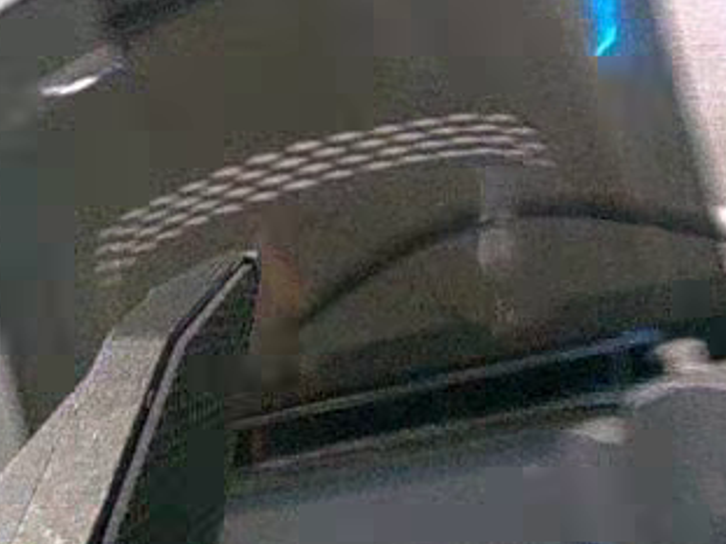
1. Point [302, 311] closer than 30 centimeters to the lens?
No.
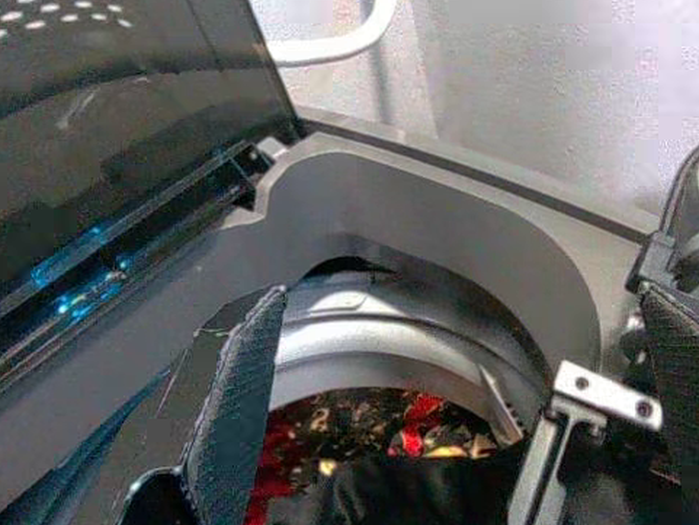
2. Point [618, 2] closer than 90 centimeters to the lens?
Yes.
